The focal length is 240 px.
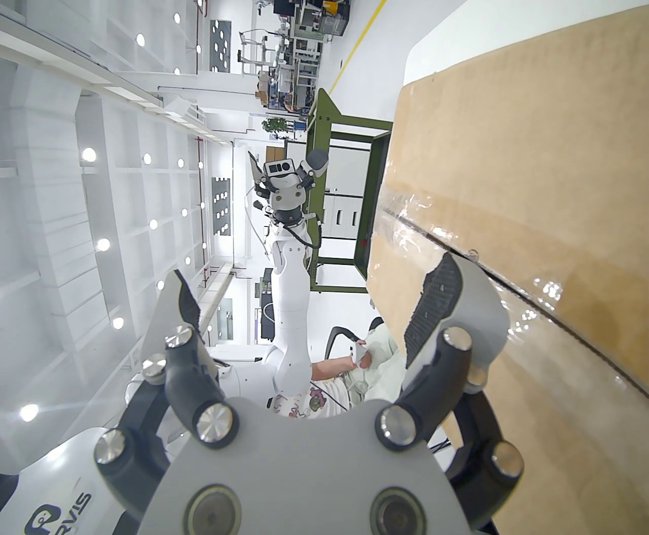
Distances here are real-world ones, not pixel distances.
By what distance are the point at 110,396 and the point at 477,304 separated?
6.22m

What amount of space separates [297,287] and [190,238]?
654.5cm

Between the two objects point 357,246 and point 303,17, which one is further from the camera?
point 303,17

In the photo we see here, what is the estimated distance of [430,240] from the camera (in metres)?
0.18

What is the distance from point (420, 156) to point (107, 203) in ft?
17.63

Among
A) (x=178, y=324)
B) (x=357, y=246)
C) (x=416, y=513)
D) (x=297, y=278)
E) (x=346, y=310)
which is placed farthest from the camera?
(x=346, y=310)

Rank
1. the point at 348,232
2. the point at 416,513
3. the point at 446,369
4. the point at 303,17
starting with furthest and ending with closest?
the point at 303,17 → the point at 348,232 → the point at 446,369 → the point at 416,513

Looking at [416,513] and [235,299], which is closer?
[416,513]

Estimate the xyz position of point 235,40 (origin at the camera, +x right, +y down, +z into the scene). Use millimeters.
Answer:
(-1817, -4840, 5101)

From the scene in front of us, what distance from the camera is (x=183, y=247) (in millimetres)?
5964

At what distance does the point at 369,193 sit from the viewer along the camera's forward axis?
3.781 ft

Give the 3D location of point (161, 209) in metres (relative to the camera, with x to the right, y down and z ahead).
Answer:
(-3.379, -1.030, 5.169)

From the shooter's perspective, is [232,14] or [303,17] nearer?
[303,17]

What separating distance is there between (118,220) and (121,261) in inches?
29.29

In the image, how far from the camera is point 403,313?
0.23 metres

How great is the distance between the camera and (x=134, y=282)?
15.161ft

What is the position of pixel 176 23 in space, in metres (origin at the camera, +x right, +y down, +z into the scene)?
(-2.951, -4.935, 4.662)

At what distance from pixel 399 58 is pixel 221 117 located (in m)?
5.31

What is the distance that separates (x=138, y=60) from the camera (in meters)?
4.04

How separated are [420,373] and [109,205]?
5.43 m

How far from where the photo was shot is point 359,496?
0.04 metres

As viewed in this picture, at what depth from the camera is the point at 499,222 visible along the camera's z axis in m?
0.12

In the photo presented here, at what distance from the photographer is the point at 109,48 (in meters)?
3.46
